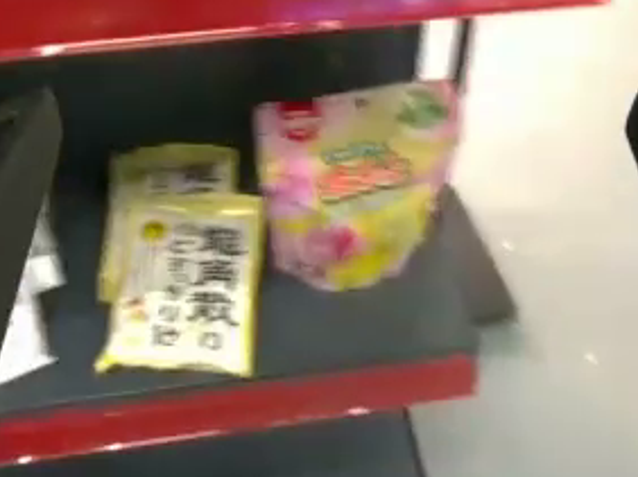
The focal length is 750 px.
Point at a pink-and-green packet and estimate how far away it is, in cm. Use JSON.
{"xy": [351, 184], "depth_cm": 63.5}
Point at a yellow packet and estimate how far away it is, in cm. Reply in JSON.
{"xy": [177, 285], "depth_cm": 68.5}
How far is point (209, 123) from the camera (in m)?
0.83
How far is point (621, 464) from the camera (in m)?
1.16
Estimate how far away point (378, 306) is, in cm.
69.9
